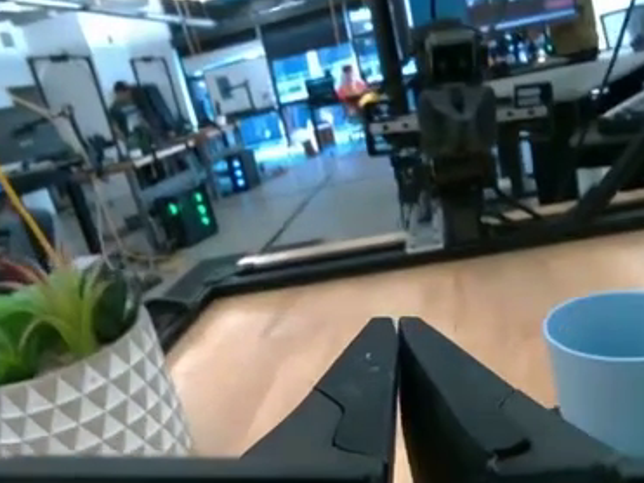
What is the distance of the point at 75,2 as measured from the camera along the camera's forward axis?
526.5 cm

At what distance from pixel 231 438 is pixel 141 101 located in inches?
211.59

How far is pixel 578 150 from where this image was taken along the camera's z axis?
960mm

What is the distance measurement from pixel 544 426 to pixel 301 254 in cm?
80.3

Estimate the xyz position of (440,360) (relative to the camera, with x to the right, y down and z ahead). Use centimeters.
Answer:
(1.8, 1.8, 8.4)

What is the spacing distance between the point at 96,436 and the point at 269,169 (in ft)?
18.275

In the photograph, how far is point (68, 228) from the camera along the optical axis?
4679 mm

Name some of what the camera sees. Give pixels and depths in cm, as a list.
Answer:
- plant pot (70,398): 34.9 cm

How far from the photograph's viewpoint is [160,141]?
5399 millimetres

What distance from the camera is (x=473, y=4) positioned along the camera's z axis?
4.056 ft

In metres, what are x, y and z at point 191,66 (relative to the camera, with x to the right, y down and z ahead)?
(-1.295, -1.742, 5.690)

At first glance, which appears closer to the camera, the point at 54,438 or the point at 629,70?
the point at 54,438

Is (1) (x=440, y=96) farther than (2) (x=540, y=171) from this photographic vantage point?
No

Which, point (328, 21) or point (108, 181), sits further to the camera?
point (328, 21)

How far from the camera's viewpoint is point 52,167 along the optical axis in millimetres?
4190

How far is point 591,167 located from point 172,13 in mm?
5584

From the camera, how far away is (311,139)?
567.9 centimetres

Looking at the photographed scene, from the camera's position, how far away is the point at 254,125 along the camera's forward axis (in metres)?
5.761
